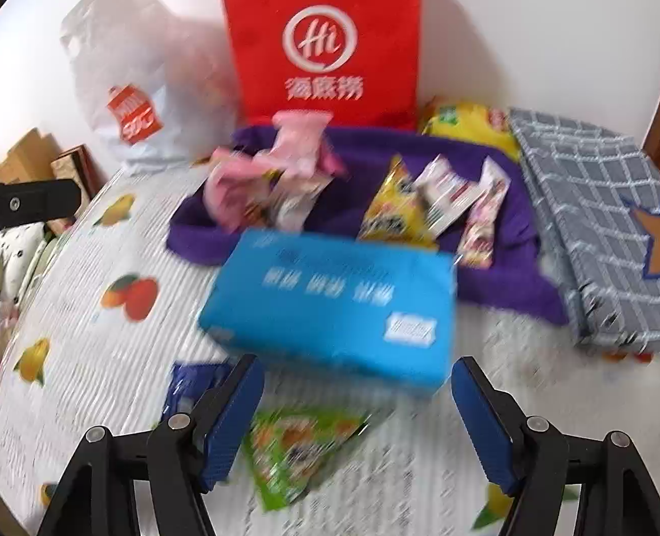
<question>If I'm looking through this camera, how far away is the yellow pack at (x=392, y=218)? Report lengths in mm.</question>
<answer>256 mm</answer>
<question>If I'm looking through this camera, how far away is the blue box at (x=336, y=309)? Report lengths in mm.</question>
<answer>175 mm</answer>
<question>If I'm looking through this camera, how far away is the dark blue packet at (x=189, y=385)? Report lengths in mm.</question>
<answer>194 mm</answer>
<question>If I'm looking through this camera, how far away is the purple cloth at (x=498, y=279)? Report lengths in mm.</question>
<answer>206 mm</answer>
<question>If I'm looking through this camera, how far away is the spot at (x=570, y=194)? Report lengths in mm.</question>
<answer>232 mm</answer>
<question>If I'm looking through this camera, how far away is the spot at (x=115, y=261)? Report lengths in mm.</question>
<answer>308 mm</answer>
